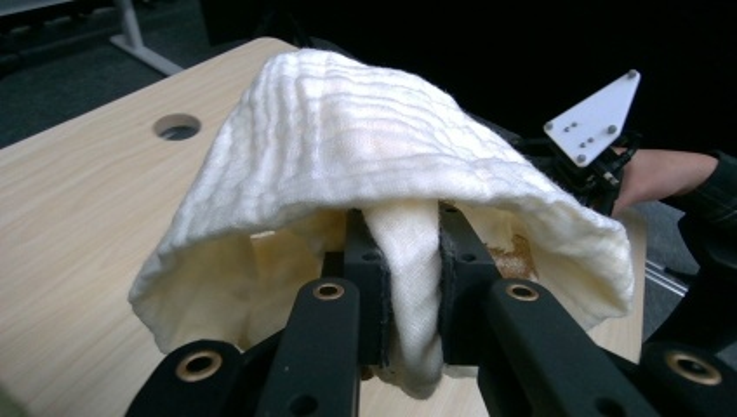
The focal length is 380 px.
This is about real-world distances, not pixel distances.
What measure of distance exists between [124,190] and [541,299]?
15.30 inches

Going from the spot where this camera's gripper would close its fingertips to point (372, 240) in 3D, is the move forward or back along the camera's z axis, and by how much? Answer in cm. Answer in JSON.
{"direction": "back", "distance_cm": 2.4}

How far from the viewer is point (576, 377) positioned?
0.050 meters

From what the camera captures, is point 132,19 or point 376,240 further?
point 132,19

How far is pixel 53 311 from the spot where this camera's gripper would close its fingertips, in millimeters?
295

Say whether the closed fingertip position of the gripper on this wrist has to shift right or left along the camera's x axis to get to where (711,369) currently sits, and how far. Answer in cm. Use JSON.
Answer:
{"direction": "right", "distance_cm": 4.1}

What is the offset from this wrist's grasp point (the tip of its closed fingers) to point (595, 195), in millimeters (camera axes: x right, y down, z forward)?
(209, -20, 249)

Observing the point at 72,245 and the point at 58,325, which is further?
the point at 72,245

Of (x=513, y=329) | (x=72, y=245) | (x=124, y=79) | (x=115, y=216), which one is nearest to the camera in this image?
(x=513, y=329)

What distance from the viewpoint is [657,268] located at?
1.326 m

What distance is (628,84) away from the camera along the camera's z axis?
1.031 ft

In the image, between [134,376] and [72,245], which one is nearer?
[134,376]

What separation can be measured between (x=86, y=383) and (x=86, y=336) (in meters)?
0.034

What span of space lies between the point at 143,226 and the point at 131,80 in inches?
59.85

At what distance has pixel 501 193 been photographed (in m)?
0.086

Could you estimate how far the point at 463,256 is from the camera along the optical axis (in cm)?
8.1

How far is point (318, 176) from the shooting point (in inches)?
3.43

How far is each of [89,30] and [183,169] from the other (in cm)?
187.6

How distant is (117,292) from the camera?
11.38 inches

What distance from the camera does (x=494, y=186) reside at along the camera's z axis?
0.086m

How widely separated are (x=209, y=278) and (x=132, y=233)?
27.5 cm

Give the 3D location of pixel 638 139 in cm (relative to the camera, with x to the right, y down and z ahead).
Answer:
(23.9, -6.1, 33.2)

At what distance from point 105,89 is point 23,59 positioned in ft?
1.190

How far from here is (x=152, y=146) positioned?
1.302 feet

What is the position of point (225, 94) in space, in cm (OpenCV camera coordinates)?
(-18.3, -14.5, 47.8)

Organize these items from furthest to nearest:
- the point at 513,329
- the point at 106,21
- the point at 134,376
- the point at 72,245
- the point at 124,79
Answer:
the point at 106,21 > the point at 124,79 > the point at 72,245 > the point at 134,376 > the point at 513,329

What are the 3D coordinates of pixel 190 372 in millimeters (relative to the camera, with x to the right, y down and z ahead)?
(-27, 25, 56)
